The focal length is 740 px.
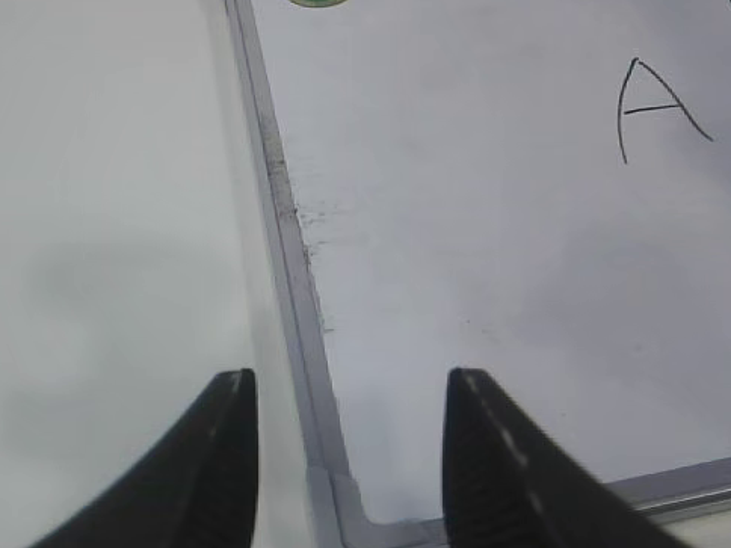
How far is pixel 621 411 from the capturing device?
332mm

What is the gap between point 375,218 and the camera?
1.313 ft

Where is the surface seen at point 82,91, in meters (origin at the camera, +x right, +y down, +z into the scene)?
(-0.188, -0.121, 0.481)

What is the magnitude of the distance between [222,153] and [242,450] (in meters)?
0.361

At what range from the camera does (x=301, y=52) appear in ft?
1.603

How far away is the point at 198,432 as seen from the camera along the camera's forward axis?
9.5cm

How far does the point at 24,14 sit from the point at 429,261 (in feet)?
1.219

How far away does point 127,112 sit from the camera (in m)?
0.468

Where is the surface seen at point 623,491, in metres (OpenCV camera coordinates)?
(0.103, 0.087, 0.312)

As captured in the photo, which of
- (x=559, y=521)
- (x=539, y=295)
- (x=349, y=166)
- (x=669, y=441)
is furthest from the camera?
(x=349, y=166)

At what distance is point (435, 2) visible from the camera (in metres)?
0.520

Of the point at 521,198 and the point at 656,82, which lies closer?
the point at 521,198

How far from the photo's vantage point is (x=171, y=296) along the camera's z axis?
382 millimetres

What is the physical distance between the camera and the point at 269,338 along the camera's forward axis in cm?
36.6

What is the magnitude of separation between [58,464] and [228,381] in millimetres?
256

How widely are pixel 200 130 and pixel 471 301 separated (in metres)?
0.207

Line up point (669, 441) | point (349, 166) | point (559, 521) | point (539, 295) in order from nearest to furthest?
point (559, 521), point (669, 441), point (539, 295), point (349, 166)

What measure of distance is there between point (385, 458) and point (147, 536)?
25.4cm

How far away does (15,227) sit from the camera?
1.351ft

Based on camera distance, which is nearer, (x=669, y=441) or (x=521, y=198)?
(x=669, y=441)

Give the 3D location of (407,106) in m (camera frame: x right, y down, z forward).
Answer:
(0.026, -0.103, 0.454)

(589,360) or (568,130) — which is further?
(568,130)

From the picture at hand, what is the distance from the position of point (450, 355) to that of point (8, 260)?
242mm
